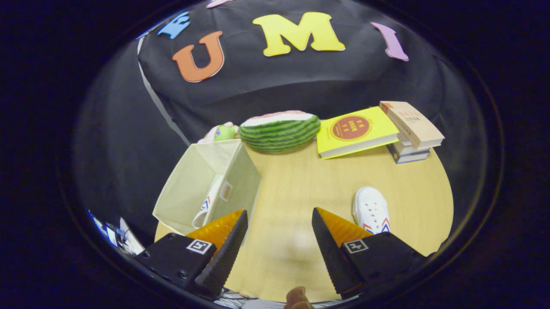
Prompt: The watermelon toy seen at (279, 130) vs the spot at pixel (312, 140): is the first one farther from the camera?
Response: nope

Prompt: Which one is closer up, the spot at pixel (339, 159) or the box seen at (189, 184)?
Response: the box seen at (189, 184)

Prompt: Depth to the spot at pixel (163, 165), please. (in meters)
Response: 0.692 m

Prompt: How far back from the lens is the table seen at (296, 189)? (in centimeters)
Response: 39.0 cm

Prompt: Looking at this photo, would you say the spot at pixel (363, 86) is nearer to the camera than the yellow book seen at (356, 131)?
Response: nope

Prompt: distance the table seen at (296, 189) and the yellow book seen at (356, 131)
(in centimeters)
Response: 28.1 cm

